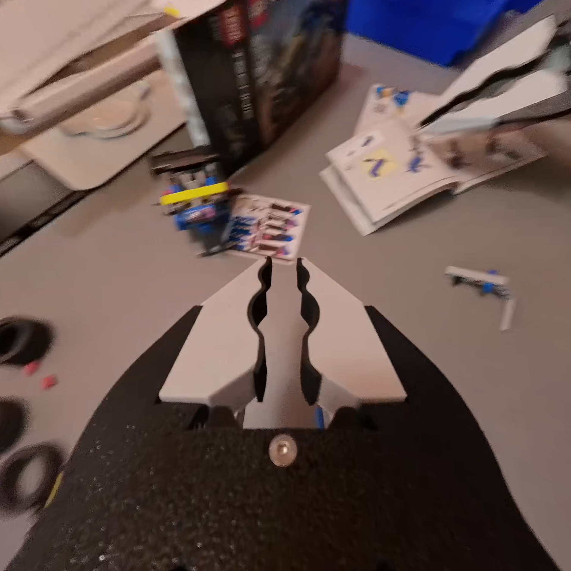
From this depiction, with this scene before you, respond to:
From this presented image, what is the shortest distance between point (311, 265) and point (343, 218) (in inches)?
6.68

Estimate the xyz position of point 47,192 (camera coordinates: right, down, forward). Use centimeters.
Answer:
(-29.9, -11.7, 30.1)

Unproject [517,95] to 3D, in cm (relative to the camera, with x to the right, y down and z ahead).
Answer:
(20.0, -16.5, 20.7)

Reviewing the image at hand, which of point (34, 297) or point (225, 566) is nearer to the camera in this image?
point (225, 566)

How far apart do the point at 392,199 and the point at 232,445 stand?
0.272m

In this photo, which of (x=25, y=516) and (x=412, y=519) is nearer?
(x=412, y=519)

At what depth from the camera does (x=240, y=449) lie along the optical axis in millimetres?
50

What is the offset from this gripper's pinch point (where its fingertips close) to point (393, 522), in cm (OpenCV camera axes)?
(1.8, 5.5, -11.2)

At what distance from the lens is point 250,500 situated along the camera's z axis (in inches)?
1.70

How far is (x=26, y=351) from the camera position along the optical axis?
21.1cm

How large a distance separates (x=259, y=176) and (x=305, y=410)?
0.266m

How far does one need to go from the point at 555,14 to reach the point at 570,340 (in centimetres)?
26.9

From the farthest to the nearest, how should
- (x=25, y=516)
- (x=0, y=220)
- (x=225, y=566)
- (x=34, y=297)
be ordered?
(x=0, y=220) > (x=34, y=297) > (x=25, y=516) > (x=225, y=566)

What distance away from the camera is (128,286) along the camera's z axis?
0.249 metres

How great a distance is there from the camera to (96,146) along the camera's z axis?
0.324 meters

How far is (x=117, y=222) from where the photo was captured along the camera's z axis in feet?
0.921

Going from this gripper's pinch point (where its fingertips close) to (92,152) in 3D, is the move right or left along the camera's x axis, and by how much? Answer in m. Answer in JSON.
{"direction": "left", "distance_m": 0.258}

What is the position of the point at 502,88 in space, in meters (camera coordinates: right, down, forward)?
(0.214, -0.194, 0.236)

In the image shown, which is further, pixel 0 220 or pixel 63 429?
pixel 0 220

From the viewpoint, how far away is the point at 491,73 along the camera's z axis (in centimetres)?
21.4

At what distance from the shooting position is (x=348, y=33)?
409 millimetres

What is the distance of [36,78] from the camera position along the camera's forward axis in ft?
0.644

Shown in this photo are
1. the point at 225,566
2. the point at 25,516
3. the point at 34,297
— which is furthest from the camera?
the point at 34,297

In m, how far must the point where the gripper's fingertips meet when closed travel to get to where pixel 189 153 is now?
0.155

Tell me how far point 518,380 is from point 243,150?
0.355m

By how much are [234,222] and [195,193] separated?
6.6cm

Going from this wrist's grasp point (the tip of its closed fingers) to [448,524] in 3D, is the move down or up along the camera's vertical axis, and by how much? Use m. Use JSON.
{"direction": "down", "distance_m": 0.055}
